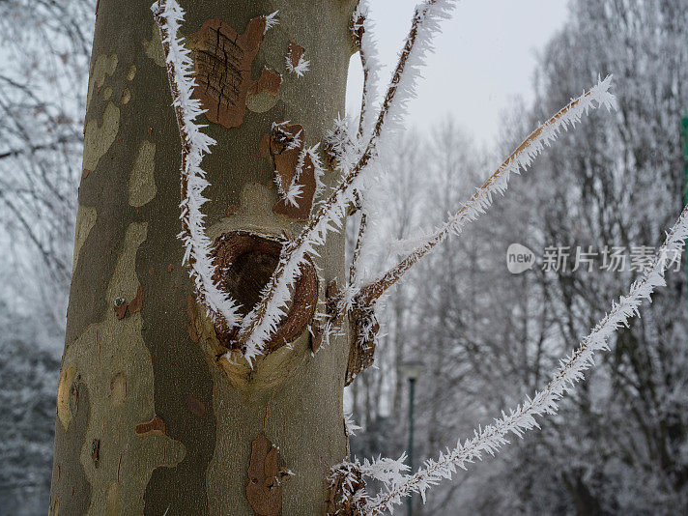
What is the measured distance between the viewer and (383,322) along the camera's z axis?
0.64 metres

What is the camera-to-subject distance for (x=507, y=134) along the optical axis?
20.9ft

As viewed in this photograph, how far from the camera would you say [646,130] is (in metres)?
5.97

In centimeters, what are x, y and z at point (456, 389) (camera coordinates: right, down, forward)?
(190, 223, 989)

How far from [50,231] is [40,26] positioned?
113 cm

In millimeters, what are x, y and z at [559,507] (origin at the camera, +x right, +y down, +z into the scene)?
(3041, 3519, 8255)

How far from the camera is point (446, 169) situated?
9.28 m

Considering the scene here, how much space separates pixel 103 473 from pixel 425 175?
948 centimetres

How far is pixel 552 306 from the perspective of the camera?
720 cm

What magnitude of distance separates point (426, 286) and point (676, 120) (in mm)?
4495

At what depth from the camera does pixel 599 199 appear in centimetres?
680

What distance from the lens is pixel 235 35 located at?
0.53 m

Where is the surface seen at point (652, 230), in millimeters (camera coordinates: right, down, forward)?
(3072, -274, 5849)

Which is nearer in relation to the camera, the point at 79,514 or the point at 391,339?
the point at 79,514

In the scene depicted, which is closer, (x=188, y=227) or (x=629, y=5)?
(x=188, y=227)

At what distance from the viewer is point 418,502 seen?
32.7 feet

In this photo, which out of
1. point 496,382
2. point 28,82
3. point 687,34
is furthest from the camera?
point 496,382

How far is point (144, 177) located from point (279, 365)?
0.20 meters

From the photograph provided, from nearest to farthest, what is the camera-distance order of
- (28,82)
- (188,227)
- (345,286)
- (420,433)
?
(188,227) < (345,286) < (28,82) < (420,433)

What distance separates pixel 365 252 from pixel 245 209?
0.16m

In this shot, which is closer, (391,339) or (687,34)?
(687,34)

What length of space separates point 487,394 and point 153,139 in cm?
872

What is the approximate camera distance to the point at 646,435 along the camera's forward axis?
7110 mm
